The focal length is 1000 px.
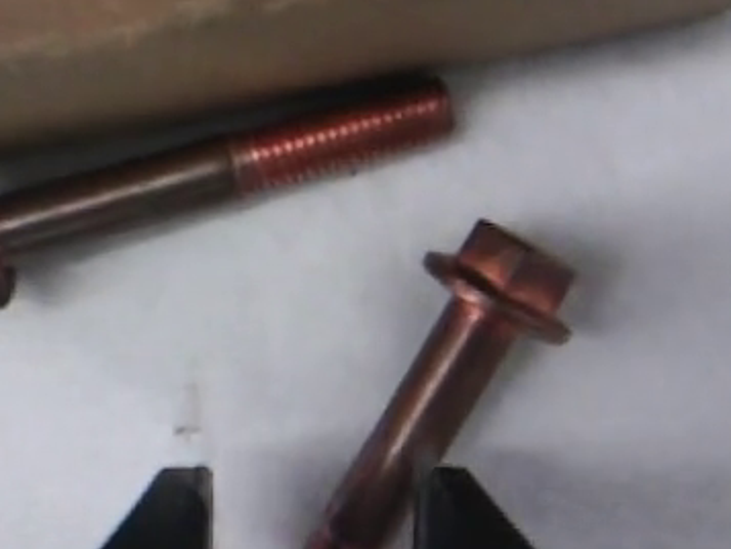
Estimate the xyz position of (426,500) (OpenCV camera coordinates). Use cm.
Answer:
(0.7, 2.4, 10.8)

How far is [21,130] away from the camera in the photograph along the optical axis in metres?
0.125

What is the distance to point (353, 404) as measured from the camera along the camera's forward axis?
0.464 ft

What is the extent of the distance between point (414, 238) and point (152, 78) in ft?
0.151

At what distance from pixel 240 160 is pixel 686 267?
0.062 m

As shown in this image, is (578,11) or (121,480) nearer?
(578,11)

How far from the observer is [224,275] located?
0.143 meters

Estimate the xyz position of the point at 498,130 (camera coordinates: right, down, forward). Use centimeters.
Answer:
(1.8, -2.0, 14.0)

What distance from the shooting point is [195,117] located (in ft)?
0.453

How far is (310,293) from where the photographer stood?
14.2cm

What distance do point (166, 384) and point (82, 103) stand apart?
1.79 inches

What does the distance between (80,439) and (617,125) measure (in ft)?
0.289

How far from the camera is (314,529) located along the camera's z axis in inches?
5.52

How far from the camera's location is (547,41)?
13.3 centimetres

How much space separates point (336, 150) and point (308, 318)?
0.082 feet

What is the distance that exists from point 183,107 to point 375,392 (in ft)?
0.155

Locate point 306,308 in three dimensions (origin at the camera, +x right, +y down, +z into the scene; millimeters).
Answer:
(-8, 5, 142)

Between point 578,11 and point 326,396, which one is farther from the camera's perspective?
point 326,396

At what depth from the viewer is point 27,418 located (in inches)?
5.71

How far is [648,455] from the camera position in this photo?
0.138 meters
